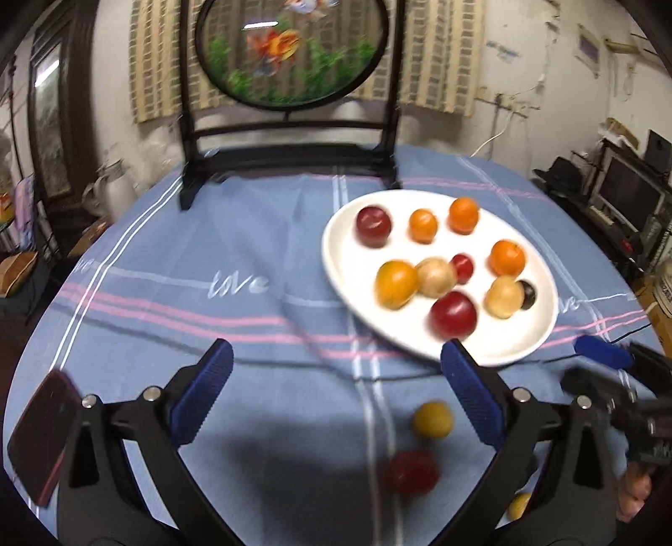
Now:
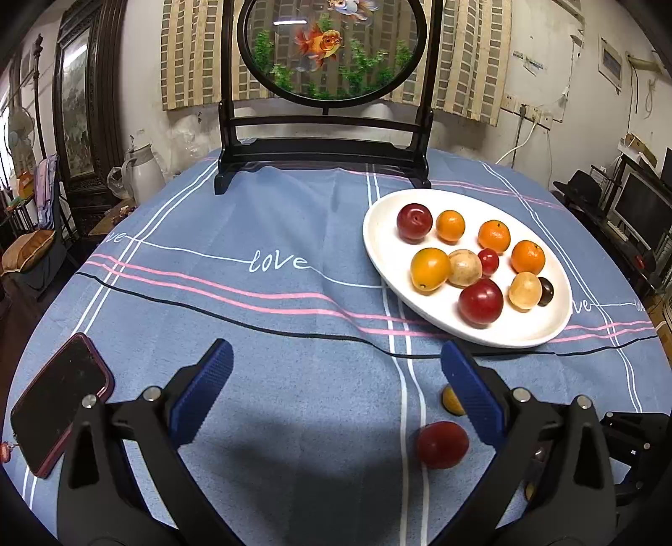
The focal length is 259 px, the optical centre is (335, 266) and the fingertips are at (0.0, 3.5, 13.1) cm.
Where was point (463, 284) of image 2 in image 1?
[435, 294]
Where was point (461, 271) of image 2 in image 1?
[431, 281]
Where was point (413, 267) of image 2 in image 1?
[378, 282]
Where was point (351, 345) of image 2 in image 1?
[312, 373]
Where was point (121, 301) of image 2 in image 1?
[92, 333]
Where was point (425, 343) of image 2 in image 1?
[393, 364]
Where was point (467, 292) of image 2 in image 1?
[438, 305]
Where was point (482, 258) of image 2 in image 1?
[456, 263]
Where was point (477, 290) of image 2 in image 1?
[449, 304]
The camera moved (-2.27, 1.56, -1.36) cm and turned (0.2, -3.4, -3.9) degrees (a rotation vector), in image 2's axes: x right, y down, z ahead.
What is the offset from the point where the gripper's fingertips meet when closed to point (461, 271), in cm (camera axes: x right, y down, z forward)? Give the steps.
Match in image 1: (431, 281)
Lens distortion: too large to triangulate
Depth by eye ≈ 22.2 cm
Right of the camera ≈ 11.7 cm
Down from the camera ≈ 0.5 cm
From the fingertips = (right, down, depth) − fingertips = (11.7, 0.5, 22.2) − (0.0, 3.5, 13.1) = (11.7, -3.0, 9.1) cm
Between the fingers? no
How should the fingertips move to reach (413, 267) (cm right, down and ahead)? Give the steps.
Match in image 1: (378, 282)
Lens distortion: too large to triangulate
Depth by eye ≈ 21.8 cm
Right of the camera ≈ 6.8 cm
Down from the camera ≈ 0.1 cm
From the fingertips = (right, down, depth) − fingertips = (6.8, 0.1, 21.8) − (0.0, 3.5, 13.1) = (6.8, -3.4, 8.7) cm
Between the fingers? no
